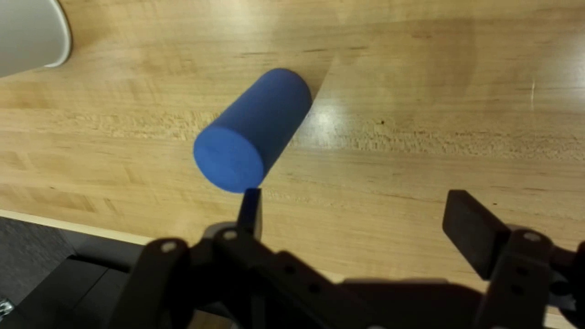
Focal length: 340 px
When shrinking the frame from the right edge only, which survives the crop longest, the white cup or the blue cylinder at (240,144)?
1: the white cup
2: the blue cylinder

1

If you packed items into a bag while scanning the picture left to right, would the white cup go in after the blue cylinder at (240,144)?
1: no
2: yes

1

